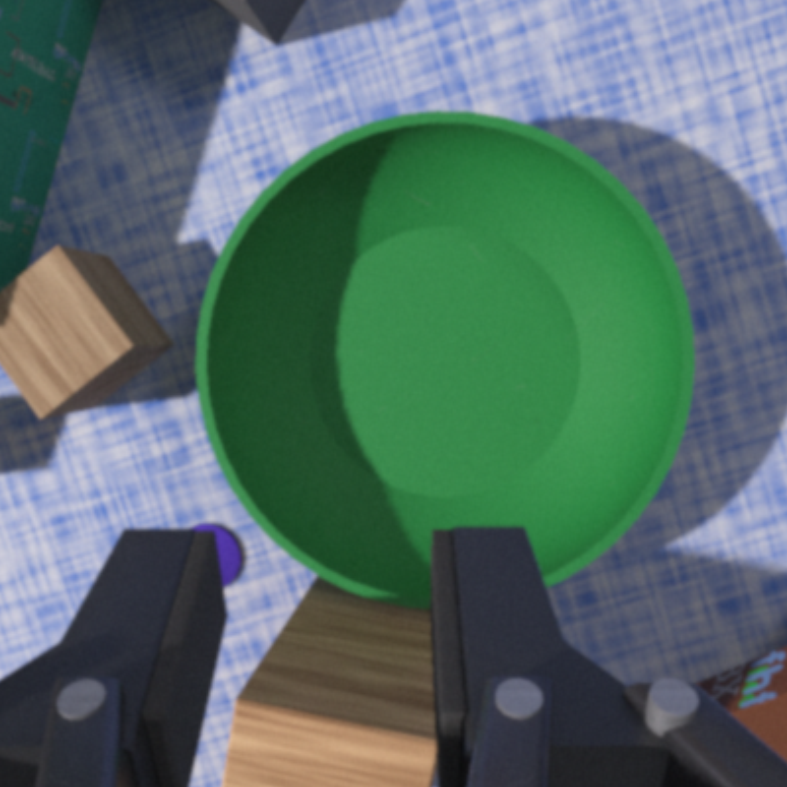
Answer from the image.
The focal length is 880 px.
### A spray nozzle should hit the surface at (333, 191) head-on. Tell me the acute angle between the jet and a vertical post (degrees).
55

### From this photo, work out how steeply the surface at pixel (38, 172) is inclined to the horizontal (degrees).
90

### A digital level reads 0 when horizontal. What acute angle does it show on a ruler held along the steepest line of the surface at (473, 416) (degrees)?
0

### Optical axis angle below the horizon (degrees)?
83

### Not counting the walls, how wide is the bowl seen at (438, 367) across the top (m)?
0.139

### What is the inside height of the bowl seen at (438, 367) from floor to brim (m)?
0.036

